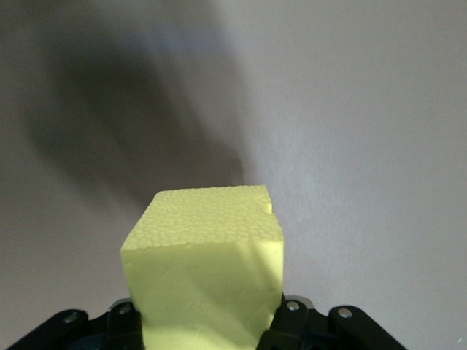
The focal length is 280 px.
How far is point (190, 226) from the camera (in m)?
0.115
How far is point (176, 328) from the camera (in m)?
0.112
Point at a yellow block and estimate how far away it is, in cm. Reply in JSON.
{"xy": [203, 251], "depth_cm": 10.2}
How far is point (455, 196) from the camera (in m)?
0.220
